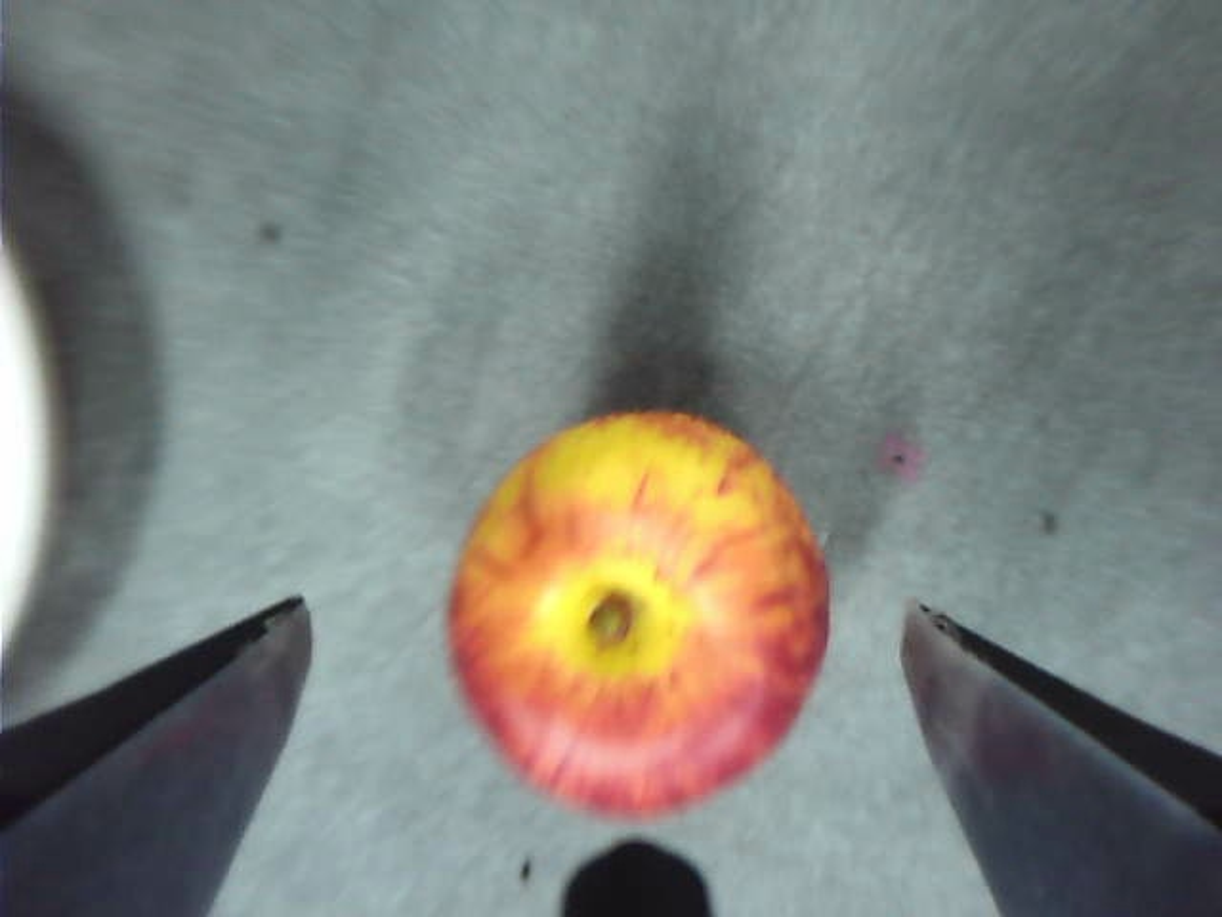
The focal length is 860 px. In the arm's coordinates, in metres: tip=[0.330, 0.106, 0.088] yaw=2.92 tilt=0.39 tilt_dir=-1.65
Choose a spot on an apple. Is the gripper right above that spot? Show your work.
Apple: at (640, 612)
Going straight down, the gripper lands at: (629, 608)
Error right in the image ≈ 0.002 m
Error up in the image ≈ -0.001 m
Image right, in the arm's axes = (cos(yaw), sin(yaw)) = (cos(2.92), sin(2.92)) = (-0.976, 0.220)
Image up, in the arm's axes = (-sin(yaw), cos(yaw)) = (-0.220, -0.976)
Move = error right × image right + error up × image up = 0.002 × (-0.976, 0.220) + (-0.001) × (-0.220, -0.976) = (-0.002, 0.001) m
New position = tip + move = (0.330, 0.106) + (-0.002, 0.001) = (0.328, 0.107) m
Length of the move = √((-0.002)² + 0.001²) = 0.002 m
Lined up (within 0.02 m)? 0.002 < 0.02, so yes
